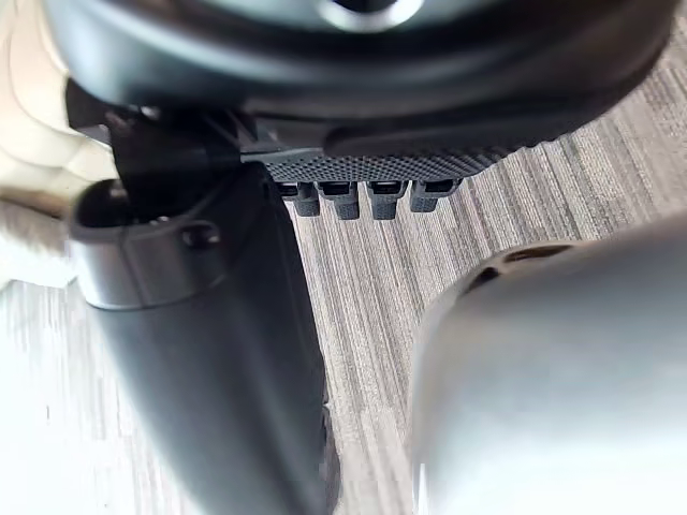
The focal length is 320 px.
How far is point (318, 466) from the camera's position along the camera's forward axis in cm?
7.3

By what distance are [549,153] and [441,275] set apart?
278 millimetres

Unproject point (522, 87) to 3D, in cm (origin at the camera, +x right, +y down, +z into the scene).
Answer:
(2.5, -2.6, 4.7)

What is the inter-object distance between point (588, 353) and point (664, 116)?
2.138 ft

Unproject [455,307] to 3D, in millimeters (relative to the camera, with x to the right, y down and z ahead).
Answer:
(38, 16, 115)

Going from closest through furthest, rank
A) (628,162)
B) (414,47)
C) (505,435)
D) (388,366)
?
(414,47)
(505,435)
(628,162)
(388,366)

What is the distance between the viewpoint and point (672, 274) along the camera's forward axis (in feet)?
0.20

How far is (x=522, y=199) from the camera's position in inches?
22.40

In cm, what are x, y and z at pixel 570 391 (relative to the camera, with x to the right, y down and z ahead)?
(4.3, 2.5, 6.3)

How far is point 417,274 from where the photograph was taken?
0.66m

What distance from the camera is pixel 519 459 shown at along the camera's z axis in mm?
66

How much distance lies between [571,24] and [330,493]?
10.2cm

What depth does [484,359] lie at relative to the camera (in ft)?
0.27

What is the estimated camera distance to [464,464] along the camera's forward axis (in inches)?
2.92

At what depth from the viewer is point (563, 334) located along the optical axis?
69 millimetres

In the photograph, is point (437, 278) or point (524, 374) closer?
point (524, 374)

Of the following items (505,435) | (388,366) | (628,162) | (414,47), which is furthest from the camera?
(388,366)

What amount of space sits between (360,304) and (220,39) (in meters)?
0.68

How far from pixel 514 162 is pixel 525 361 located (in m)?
0.60

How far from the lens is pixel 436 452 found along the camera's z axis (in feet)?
0.27

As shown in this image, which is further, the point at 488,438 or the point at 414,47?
the point at 488,438

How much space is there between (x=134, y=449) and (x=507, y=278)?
132.6 cm

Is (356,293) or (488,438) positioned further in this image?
(356,293)
